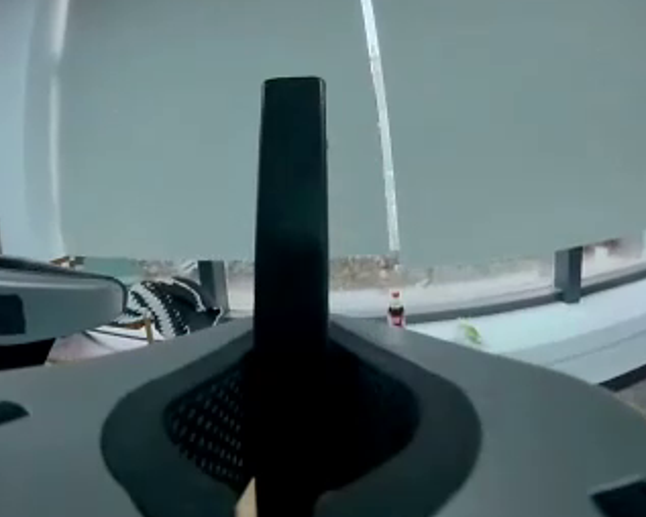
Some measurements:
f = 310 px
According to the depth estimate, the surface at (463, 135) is 118.9 cm from the camera.
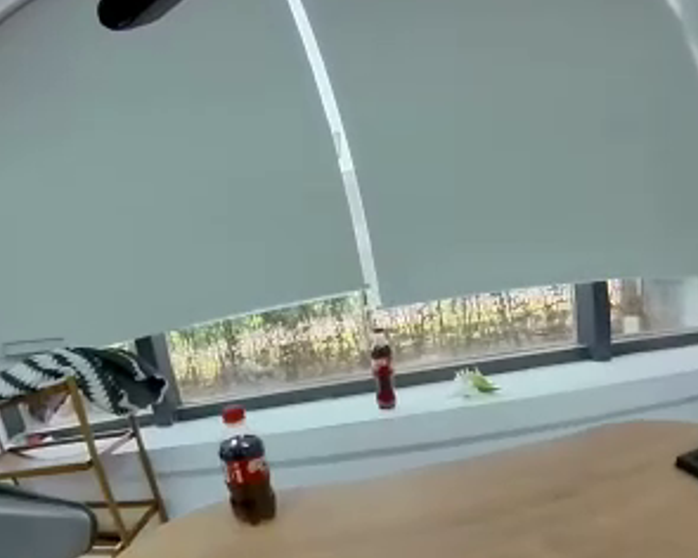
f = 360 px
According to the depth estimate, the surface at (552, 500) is 40.5 cm from the camera.
